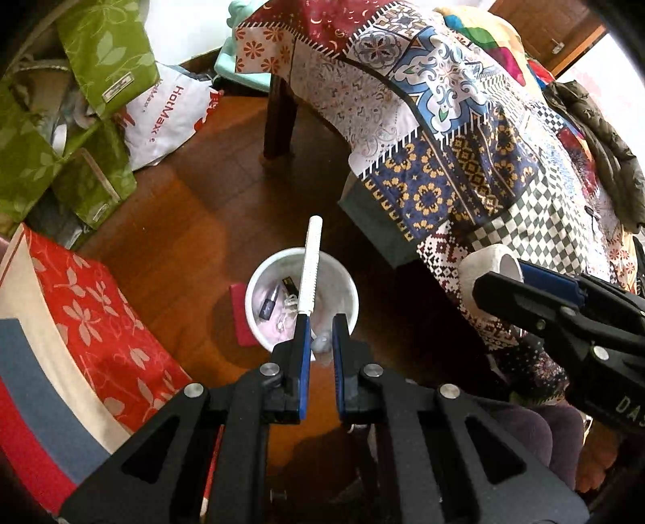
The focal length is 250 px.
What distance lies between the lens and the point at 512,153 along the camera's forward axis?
226mm

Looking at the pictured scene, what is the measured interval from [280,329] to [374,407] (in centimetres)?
48.6

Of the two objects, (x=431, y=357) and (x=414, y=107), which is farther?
(x=431, y=357)

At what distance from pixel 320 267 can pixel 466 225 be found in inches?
10.11

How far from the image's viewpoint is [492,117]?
0.22m

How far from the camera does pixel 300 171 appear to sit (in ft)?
2.18

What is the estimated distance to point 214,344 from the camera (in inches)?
19.94

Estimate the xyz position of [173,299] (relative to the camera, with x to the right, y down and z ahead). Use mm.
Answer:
(-352, 95, 504)

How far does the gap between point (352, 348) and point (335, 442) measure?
60.5 cm

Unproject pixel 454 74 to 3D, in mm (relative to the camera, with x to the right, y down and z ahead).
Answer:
(151, -212, 194)

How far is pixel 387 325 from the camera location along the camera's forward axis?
613 millimetres

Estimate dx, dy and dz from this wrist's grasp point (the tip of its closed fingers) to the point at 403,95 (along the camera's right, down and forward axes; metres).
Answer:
(0.088, -0.212, 0.085)

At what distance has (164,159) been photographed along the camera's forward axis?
57.2cm

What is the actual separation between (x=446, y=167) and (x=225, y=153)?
0.59 meters

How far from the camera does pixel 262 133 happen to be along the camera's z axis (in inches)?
26.27

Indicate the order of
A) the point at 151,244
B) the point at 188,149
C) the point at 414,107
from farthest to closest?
the point at 188,149, the point at 151,244, the point at 414,107

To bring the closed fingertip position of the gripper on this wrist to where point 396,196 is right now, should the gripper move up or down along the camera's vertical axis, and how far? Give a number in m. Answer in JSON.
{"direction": "up", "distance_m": 0.112}

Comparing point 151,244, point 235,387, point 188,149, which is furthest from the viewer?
point 188,149

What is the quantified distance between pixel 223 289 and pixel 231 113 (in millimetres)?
559

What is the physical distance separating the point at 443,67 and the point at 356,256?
0.50 metres

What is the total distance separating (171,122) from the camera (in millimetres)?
501

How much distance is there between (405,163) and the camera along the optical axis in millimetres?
265

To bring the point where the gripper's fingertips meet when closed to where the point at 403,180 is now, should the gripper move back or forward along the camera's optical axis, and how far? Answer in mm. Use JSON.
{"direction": "forward", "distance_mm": 147}

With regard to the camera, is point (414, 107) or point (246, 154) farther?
point (246, 154)

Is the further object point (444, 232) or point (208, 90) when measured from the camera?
point (208, 90)

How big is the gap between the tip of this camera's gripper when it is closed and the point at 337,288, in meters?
0.32

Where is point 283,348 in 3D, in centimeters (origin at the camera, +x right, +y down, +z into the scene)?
(-1.6, 3.6, 9.6)
